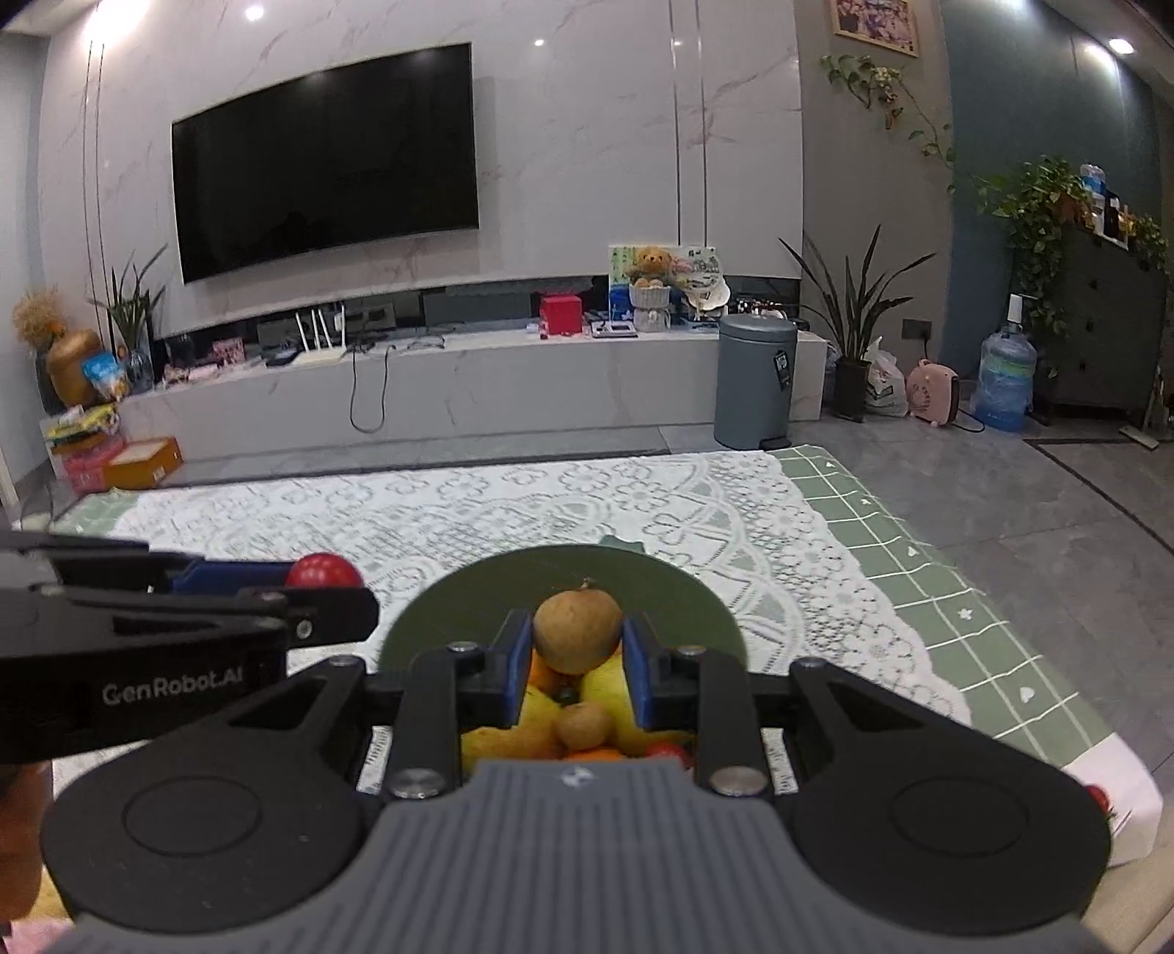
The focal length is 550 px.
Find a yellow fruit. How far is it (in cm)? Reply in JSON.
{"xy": [577, 624], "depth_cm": 13.7}
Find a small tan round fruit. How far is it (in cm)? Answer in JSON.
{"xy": [585, 723], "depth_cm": 26.1}
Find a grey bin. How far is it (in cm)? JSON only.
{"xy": [756, 346], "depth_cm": 153.2}
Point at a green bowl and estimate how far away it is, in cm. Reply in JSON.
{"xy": [467, 604], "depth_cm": 34.7}
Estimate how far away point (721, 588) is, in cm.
44.4
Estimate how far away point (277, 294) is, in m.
1.807
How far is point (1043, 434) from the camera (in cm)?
179.2
